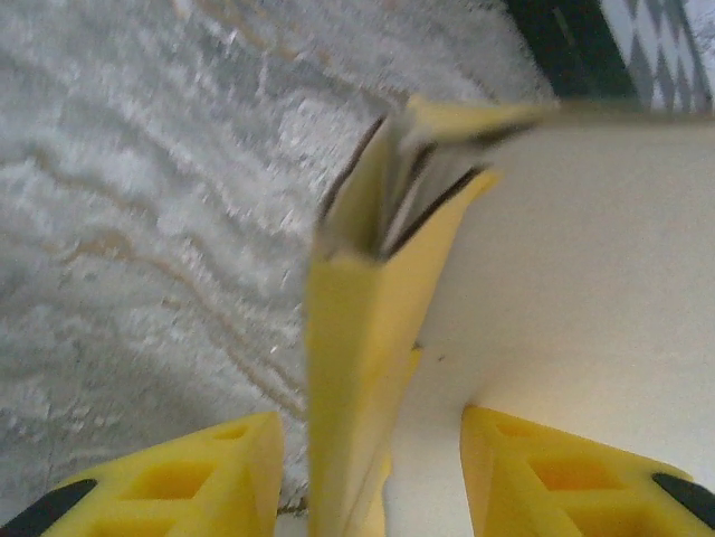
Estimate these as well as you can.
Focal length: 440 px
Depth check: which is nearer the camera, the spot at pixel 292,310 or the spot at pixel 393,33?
The spot at pixel 292,310, it seems.

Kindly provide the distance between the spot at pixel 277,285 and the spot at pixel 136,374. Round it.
About 4 cm.

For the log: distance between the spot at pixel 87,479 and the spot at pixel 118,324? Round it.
Roughly 4 cm in a straight line.

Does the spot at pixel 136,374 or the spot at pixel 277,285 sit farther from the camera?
I'd go with the spot at pixel 277,285.

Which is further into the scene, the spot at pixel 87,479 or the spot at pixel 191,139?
Probably the spot at pixel 191,139.

